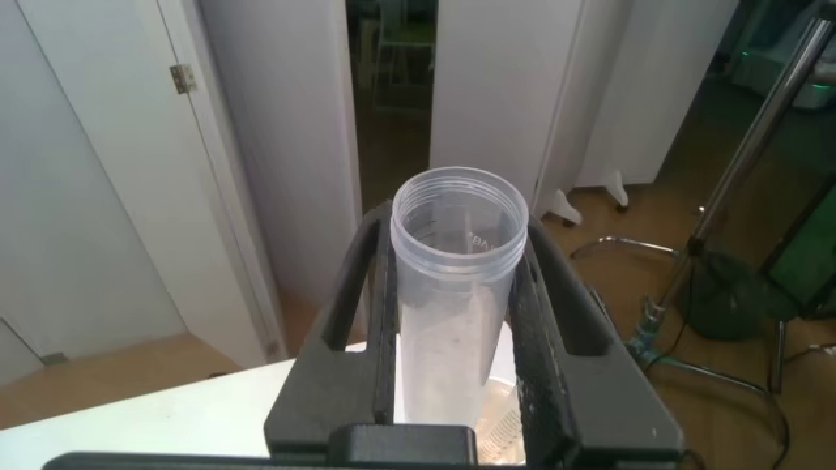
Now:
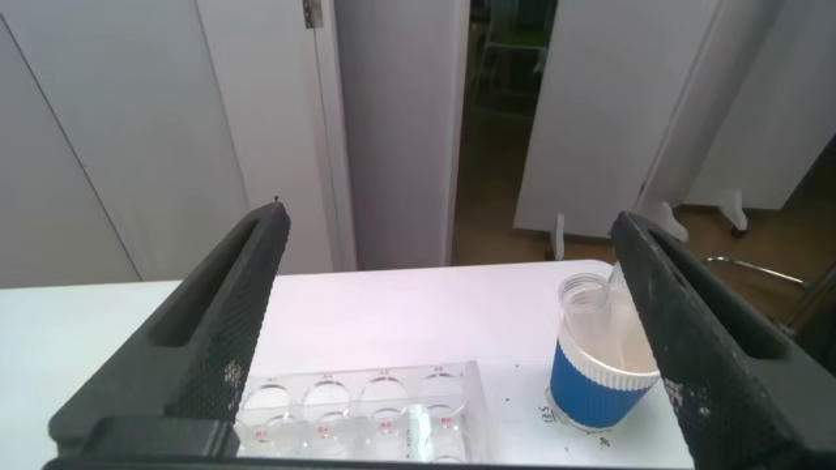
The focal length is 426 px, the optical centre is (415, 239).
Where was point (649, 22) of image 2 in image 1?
[523, 36]
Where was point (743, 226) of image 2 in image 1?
[625, 202]
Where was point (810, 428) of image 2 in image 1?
on the gripper
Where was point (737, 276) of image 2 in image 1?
[623, 249]
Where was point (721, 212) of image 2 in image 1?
[607, 190]
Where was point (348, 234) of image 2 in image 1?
[259, 276]
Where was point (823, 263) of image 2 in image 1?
[688, 227]
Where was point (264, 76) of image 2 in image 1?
[140, 133]
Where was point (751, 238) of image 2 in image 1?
[633, 212]
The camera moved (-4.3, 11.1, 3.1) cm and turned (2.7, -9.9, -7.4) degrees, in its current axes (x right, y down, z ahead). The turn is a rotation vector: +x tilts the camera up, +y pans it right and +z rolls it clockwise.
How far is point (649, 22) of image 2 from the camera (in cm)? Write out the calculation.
Same point in image 1: (523, 36)
Lens distortion: small
With the camera's turn undone = (523, 36) rotated by (-2.7, 9.9, 7.4) degrees = (628, 69)
Parallax in y = 69 − 22 = 47 px
Pixels from centre = 69 − 239 = -170 px
Depth = (focal length × move down − pixels from centre × move ahead) / parallax = (426 × 11.1 − (-170) × 3.1) / 47 = (4728.6 − (-527)) / 47 = 5255.6 / 47 = 111.8 cm
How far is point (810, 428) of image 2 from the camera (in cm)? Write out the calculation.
Same point in image 1: it moves with the camera, so can't triangulate
Estimated depth ≈ 6.3 cm
